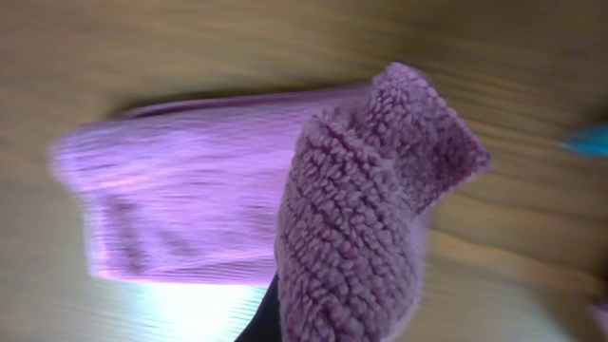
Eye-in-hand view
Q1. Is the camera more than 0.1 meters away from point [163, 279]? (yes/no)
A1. yes

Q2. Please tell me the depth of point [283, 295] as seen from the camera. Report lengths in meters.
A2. approx. 0.069 meters

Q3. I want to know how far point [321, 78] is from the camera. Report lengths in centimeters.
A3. approx. 16.3 centimeters

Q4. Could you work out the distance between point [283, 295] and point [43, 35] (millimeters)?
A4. approx. 193 millimeters

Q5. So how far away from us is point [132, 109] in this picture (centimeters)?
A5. approx. 17.1 centimeters

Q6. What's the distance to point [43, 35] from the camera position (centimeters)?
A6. approx. 16.4 centimeters

